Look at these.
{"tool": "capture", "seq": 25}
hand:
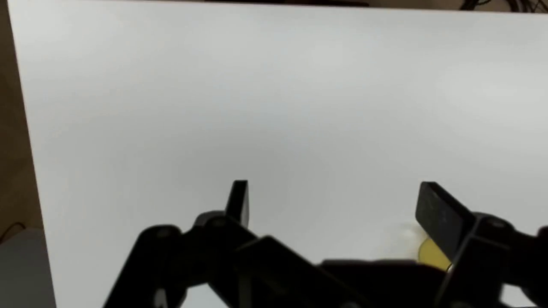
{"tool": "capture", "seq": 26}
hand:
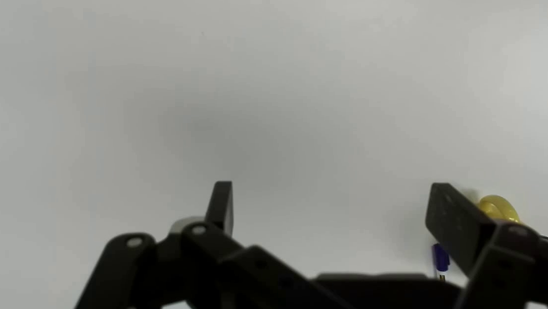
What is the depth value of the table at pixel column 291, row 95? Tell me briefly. About 17.0in.
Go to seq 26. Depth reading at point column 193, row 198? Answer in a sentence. It's about 18.6in away.
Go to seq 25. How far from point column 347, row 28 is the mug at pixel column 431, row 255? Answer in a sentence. My estimate is 17.3in.
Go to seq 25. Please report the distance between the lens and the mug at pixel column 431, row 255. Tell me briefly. About 23.3in from the camera.
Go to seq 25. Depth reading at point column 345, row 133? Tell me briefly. About 21.2in from the camera.
